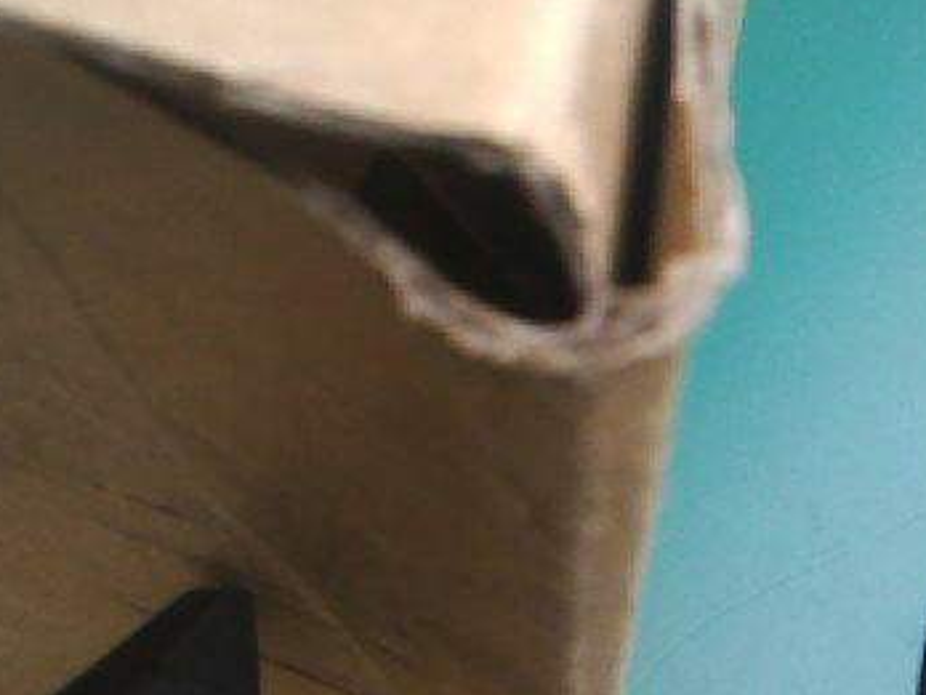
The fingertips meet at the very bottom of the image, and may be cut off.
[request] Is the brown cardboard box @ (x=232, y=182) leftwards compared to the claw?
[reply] yes
